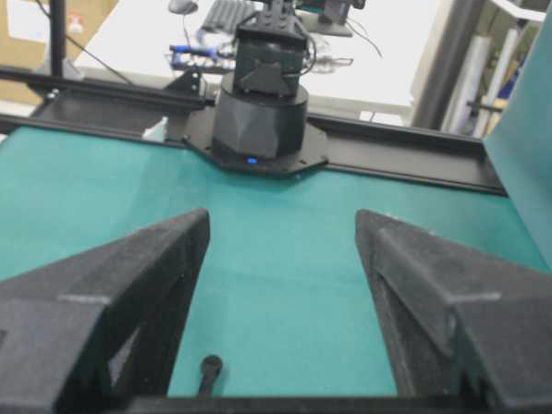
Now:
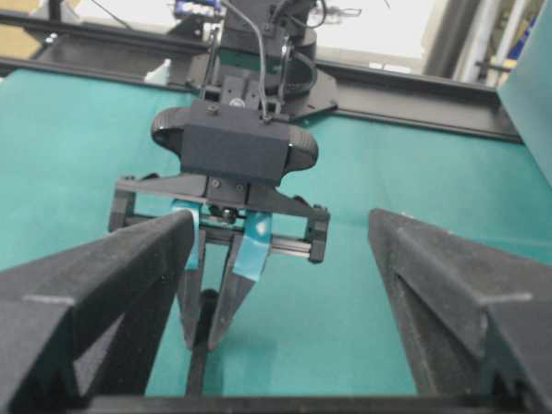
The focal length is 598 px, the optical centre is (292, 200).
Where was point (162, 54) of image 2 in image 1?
[160, 110]
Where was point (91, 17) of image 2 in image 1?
[91, 71]
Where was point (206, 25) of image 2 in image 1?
[202, 79]
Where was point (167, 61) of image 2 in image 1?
[165, 118]
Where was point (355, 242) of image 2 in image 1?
[344, 299]
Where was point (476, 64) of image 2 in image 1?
[468, 104]
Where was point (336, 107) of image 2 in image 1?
[326, 162]
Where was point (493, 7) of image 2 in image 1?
[483, 49]
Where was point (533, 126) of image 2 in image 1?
[517, 179]
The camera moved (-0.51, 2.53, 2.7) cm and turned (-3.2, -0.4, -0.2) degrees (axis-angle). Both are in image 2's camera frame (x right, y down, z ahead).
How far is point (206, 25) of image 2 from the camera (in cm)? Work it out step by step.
Same point in image 1: (202, 79)
Lens distortion: small
Without the rotation = (202, 79) rotated by (3.2, 0.4, 0.2) degrees = (206, 44)
Parallax in y = 44 - 25 = 19 px
Pixels from centre = 44 - 200 = -156 px
Depth = (focal length * move down - pixels from centre * move ahead) / parallax = (598 * 2.53 - (-156) * 2.7) / 19 = (1512.94 - (-421.2)) / 19 = 1934.14 / 19 = 101.8 cm
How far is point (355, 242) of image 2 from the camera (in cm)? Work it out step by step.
Same point in image 1: (344, 299)
Lens distortion: small
Without the rotation = (344, 299) rotated by (3.2, 0.4, 0.2) degrees = (348, 265)
Parallax in y = 265 - 242 = 23 px
Pixels from centre = 265 - 200 = 65 px
Depth = (focal length * move down - pixels from centre * move ahead) / parallax = (598 * 2.53 - 65 * 2.7) / 23 = (1512.94 - 175.5) / 23 = 1337.44 / 23 = 58.1 cm
